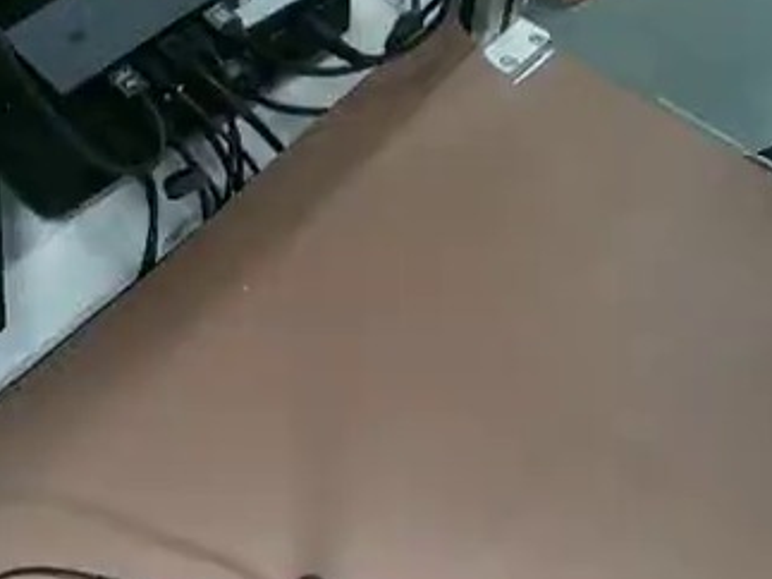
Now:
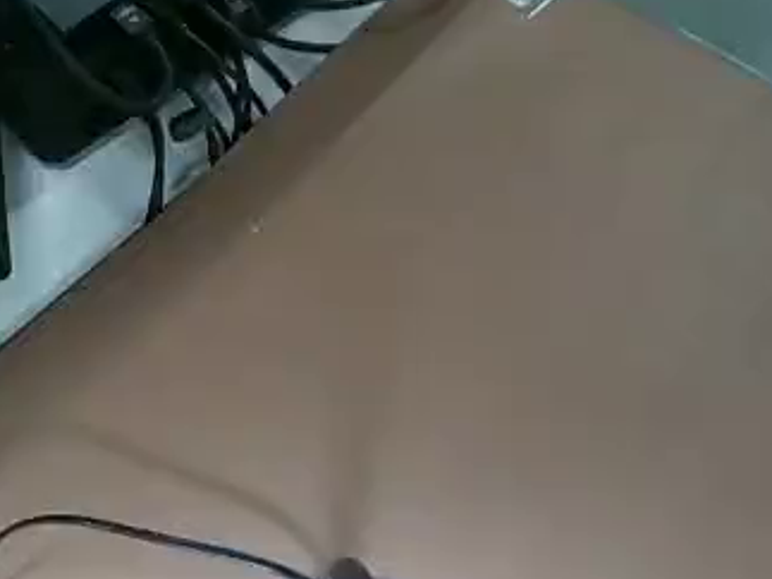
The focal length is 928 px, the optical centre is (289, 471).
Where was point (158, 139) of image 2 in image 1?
[153, 197]
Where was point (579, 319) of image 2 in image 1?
[556, 382]
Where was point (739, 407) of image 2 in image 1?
[710, 472]
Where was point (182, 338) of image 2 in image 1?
[171, 394]
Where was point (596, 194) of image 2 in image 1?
[575, 259]
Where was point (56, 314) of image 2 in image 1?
[48, 367]
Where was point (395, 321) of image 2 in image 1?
[378, 381]
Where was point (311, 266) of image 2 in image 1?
[298, 325]
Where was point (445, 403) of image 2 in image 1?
[424, 462]
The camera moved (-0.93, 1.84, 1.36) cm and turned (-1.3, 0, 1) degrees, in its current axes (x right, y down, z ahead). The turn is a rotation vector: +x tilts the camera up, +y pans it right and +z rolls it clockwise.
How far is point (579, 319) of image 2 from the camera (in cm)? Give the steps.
In image 1: (556, 382)
Lens distortion: small
Without the rotation = (556, 382) rotated by (1.3, 0, -1) degrees = (555, 356)
Disparity in y = 356 - 319 = 37 px
Pixels from centre = 356 - 471 = -115 px
Depth = (focal length · move down - pixels from centre · move ahead) / disparity = (928 · 1.84 - (-115) · 1.36) / 37 = (1707.52 - (-156.4)) / 37 = 1863.92 / 37 = 50.4 cm
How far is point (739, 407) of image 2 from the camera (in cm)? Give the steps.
In image 1: (710, 472)
Lens distortion: small
Without the rotation = (710, 472) rotated by (1.3, 0, -1) degrees = (710, 444)
Disparity in y = 444 - 407 = 37 px
Pixels from centre = 444 - 471 = -27 px
Depth = (focal length · move down - pixels from centre · move ahead) / disparity = (928 · 1.84 - (-27) · 1.36) / 37 = (1707.52 - (-36.72)) / 37 = 1744.24 / 37 = 47.1 cm
